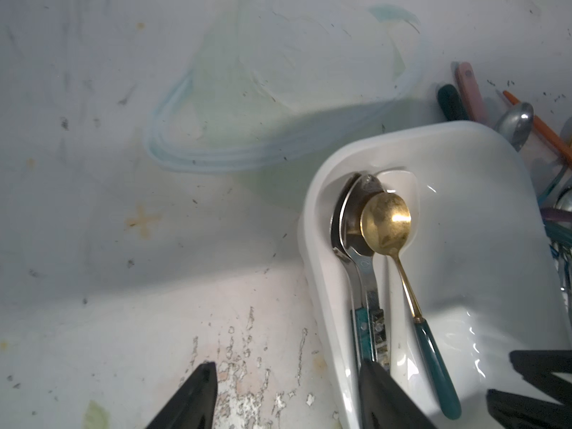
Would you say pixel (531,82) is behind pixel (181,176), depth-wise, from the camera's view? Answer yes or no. yes
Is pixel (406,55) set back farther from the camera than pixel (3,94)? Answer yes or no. yes
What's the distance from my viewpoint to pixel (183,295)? About 0.178 m from the camera.
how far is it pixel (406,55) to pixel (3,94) roughly 0.327 m
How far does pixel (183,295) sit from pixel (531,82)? roughly 0.400 m
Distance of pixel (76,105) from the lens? I'd say 0.183 m.
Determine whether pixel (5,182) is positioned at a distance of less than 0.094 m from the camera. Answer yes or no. no
